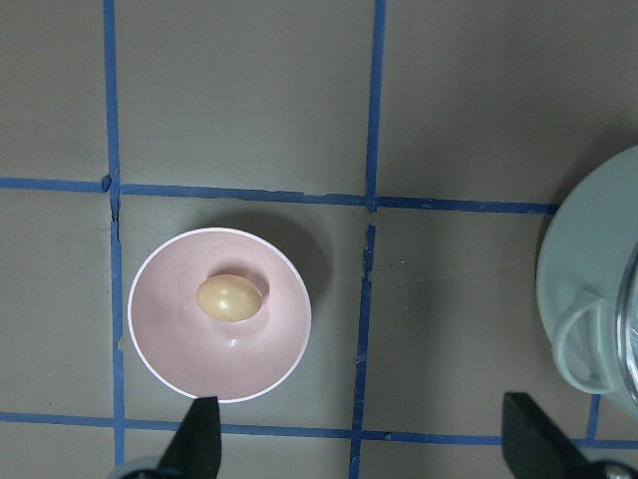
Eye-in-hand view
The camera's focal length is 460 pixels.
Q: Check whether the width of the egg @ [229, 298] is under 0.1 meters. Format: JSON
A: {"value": true}
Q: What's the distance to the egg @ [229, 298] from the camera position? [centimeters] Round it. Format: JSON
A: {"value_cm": 41}
